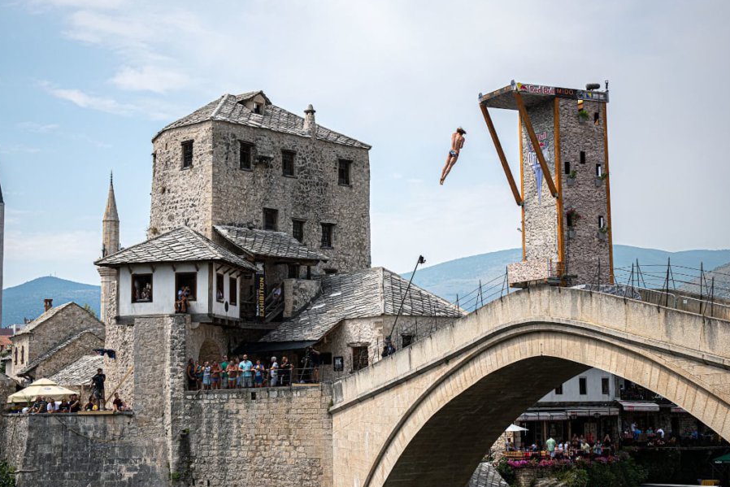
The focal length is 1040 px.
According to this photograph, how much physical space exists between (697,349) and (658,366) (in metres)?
1.22

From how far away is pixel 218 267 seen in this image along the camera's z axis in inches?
1403

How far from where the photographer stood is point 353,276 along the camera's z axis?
4074 centimetres

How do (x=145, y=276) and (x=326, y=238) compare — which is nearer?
(x=145, y=276)

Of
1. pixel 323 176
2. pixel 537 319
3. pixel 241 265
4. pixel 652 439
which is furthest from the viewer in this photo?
pixel 652 439

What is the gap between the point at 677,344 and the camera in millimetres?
20500

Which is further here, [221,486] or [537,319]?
[221,486]

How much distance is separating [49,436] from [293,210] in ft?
45.5

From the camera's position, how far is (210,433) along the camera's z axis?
33.5 m

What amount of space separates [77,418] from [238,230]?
995cm

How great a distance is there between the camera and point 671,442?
194 feet

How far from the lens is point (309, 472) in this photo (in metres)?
32.4

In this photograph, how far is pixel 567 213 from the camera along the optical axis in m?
25.8

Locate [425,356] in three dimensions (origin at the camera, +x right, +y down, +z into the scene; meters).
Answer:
(1.68, 3.14, 28.85)

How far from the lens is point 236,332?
38.8 m

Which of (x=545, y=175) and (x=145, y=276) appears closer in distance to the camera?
(x=545, y=175)

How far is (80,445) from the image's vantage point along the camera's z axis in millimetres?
34074

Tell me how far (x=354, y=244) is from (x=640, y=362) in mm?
24293

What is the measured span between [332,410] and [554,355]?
9931 millimetres

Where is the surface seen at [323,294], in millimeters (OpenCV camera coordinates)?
(-1636, 2000, 40466)

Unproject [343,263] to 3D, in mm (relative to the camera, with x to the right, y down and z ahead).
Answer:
(-929, 840, 44643)

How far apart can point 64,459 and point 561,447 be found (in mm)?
26701

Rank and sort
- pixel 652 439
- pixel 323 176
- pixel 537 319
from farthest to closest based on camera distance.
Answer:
pixel 652 439 → pixel 323 176 → pixel 537 319
